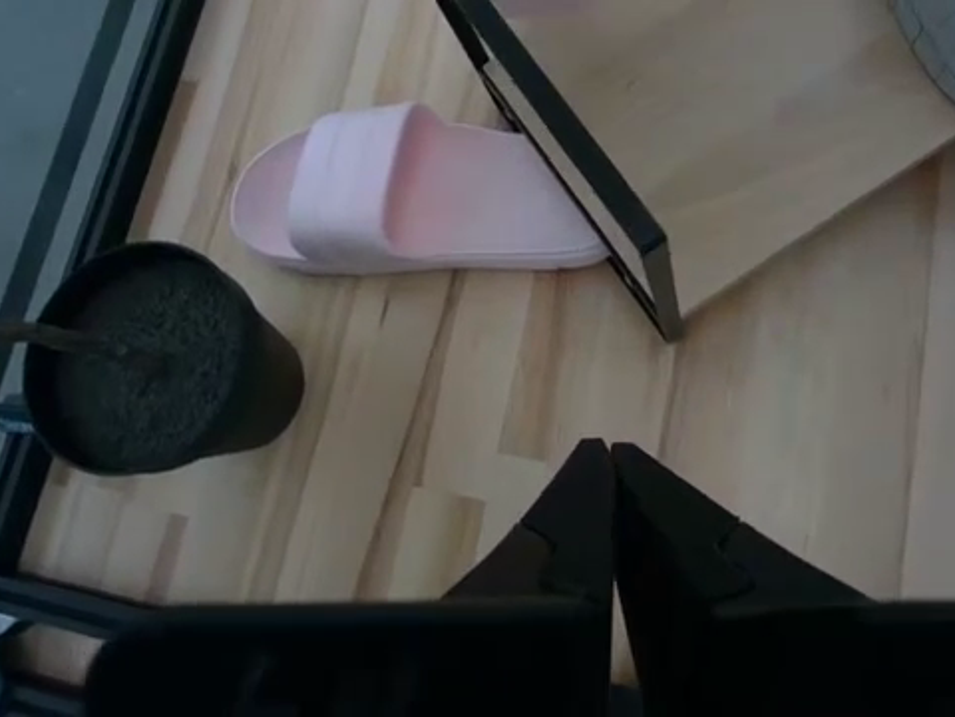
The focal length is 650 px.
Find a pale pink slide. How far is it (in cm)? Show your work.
Position in the image: (394, 190)
Edges: (416, 104), (420, 269)
Size in the image = √((420 − 416)² + (269 − 104)²) = 165 px
True size ≈ 9.9 cm
Distance from the camera = focal length × true size / size in the image = 650 × 9.9 / 165 = 39.0 cm
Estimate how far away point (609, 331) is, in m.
0.394
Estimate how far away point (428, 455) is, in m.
0.393
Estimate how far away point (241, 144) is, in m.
0.455
